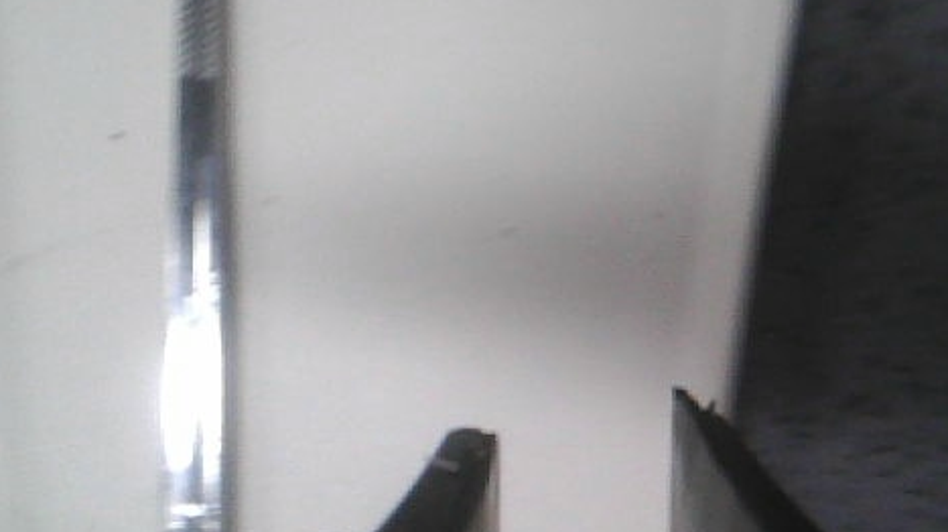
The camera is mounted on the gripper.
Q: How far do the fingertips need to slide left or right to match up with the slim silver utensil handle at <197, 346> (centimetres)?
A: left by 7.6 cm
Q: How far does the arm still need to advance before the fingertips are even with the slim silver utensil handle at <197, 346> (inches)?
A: ~2.9 in
